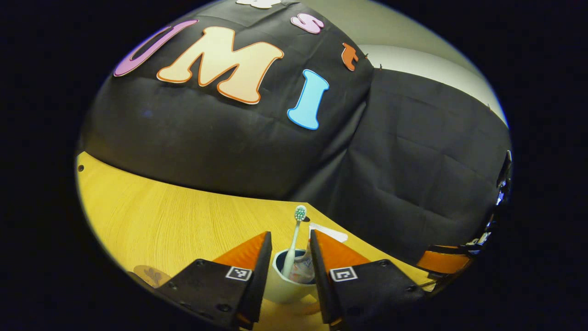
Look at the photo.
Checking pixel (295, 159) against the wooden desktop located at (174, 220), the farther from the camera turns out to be pixel (295, 159).
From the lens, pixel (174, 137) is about 30 centimeters away.
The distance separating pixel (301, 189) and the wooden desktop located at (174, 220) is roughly 57 centimeters.
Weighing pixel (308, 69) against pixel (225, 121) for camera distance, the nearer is pixel (225, 121).
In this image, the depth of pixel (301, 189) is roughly 71 centimeters.
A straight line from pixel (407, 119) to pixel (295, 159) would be 62 centimeters long.
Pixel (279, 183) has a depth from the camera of 60 centimeters.
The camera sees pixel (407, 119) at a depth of 53 centimeters.
